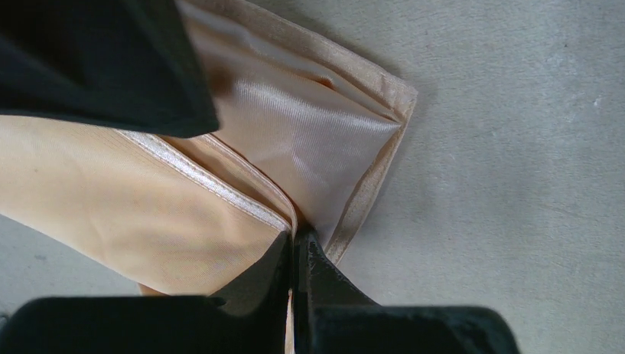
The distance from the camera to the point at <141, 290> is 20 centimeters.
The point at <522, 334> lies at roughly 15 centimeters from the camera.
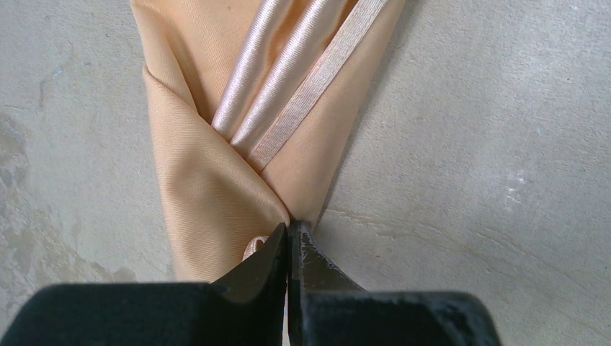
The distance from the camera to the point at <49, 274> is 22 centimeters.
The point at <541, 18> lies at roughly 11 centimeters from the camera.
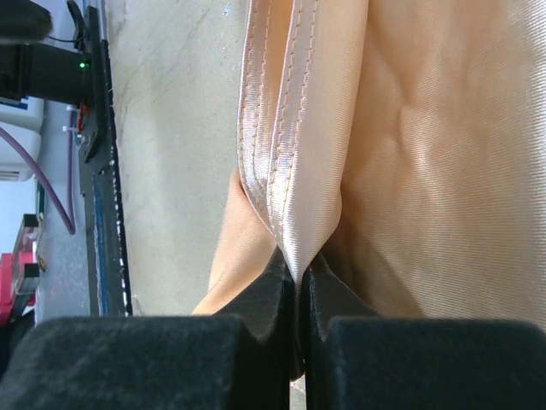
The distance from the camera to the point at <537, 82> is 9 centimeters.
The point at <249, 360> lies at roughly 4 centimeters from the camera.
